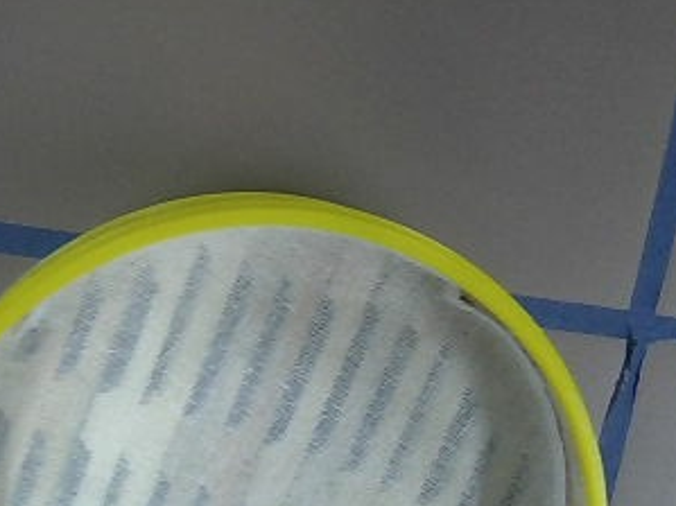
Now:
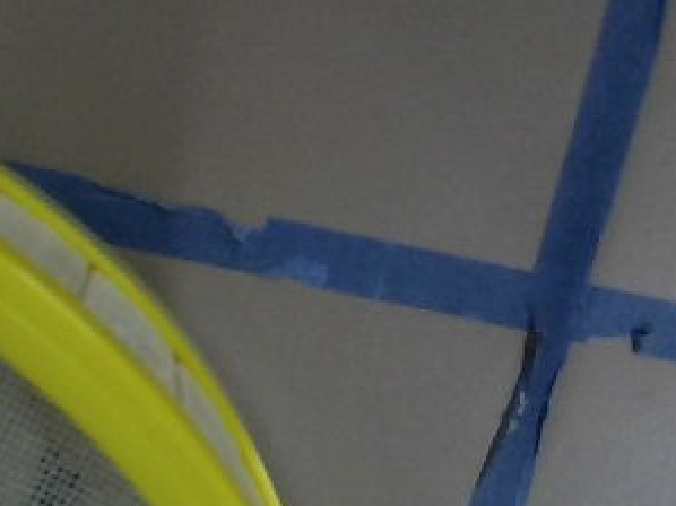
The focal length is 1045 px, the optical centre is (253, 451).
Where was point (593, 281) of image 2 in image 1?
[658, 312]
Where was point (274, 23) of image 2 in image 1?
[505, 203]
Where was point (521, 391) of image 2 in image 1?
[625, 370]
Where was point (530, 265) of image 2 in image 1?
[627, 307]
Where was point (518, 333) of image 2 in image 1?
[623, 340]
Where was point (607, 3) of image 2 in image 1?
[659, 184]
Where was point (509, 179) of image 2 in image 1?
[616, 267]
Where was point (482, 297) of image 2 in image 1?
[605, 324]
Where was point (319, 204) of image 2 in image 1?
[526, 285]
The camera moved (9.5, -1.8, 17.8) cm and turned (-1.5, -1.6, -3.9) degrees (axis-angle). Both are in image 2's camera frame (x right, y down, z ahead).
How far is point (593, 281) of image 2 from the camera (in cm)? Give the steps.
Match in image 1: (658, 312)
Lens distortion: small
With the camera's turn undone = (658, 312) rotated by (1.5, 1.6, 3.9) degrees = (703, 312)
Disparity in x = 703 - 593 = 110 px
Pixels from centre = 703 - 253 = 450 px
Depth = (focal length · move right - pixels from centre · move ahead) / disparity = (1045 · 9.5 - 450 · 17.8) / 110 = (9927.5 - 8010) / 110 = 1917.5 / 110 = 17.4 cm
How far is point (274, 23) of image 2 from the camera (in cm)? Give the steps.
Match in image 1: (505, 203)
Lens distortion: small
With the camera's turn undone = (505, 203) rotated by (1.5, 1.6, 3.9) degrees = (555, 191)
Disparity in x = 555 - 274 = 281 px
Pixels from centre = 555 - 253 = 302 px
Depth = (focal length · move right - pixels from centre · move ahead) / disparity = (1045 · 9.5 - 302 · 17.8) / 281 = (9927.5 - 5375.6) / 281 = 4551.9 / 281 = 16.2 cm
